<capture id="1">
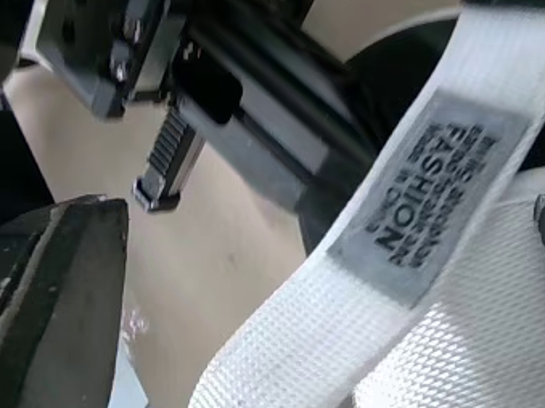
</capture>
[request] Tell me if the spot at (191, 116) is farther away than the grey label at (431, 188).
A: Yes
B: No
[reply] A: Yes
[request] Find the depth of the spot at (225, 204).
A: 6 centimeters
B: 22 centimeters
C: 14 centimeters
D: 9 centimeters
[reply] B: 22 centimeters
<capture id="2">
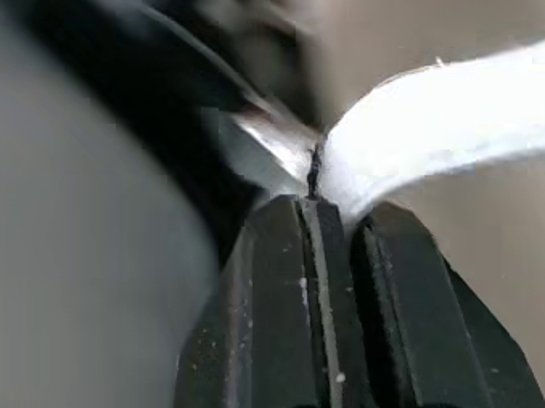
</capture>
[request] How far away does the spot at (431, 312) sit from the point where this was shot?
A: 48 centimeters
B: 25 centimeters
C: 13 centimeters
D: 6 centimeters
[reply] D: 6 centimeters
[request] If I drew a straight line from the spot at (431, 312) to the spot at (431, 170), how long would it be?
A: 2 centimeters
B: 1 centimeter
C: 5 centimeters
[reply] A: 2 centimeters
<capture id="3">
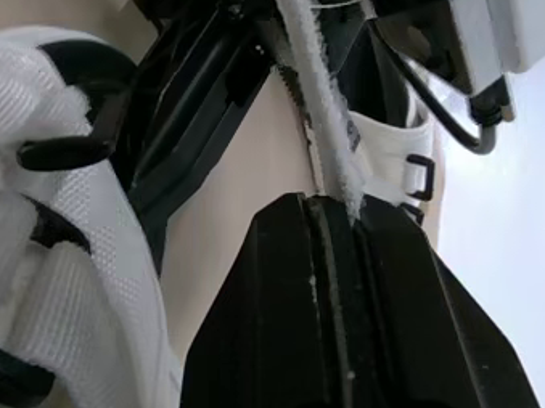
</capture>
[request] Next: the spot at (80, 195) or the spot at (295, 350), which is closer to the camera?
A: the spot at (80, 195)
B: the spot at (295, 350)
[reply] B: the spot at (295, 350)
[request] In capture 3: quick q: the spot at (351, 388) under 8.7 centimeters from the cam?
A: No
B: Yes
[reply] B: Yes
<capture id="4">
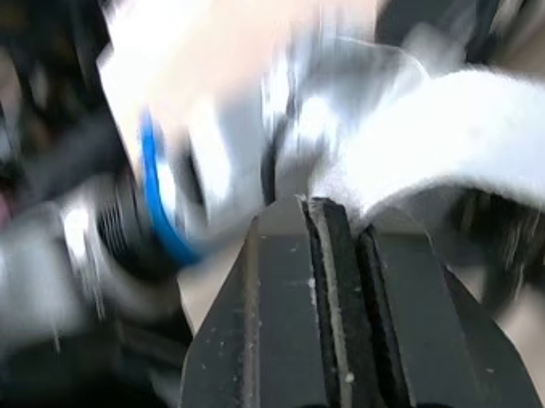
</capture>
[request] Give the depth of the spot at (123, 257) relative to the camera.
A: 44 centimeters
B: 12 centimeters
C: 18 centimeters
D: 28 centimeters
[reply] D: 28 centimeters
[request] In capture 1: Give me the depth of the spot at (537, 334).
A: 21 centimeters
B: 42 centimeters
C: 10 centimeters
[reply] C: 10 centimeters
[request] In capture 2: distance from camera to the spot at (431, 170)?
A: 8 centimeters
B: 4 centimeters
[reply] A: 8 centimeters
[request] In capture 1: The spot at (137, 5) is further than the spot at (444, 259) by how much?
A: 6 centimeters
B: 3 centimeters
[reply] B: 3 centimeters
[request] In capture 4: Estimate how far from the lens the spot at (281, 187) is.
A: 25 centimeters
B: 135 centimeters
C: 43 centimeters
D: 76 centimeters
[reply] A: 25 centimeters
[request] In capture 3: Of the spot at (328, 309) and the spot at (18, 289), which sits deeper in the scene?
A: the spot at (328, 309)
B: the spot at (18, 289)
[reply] B: the spot at (18, 289)
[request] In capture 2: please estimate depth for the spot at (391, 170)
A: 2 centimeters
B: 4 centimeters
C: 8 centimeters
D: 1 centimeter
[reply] C: 8 centimeters
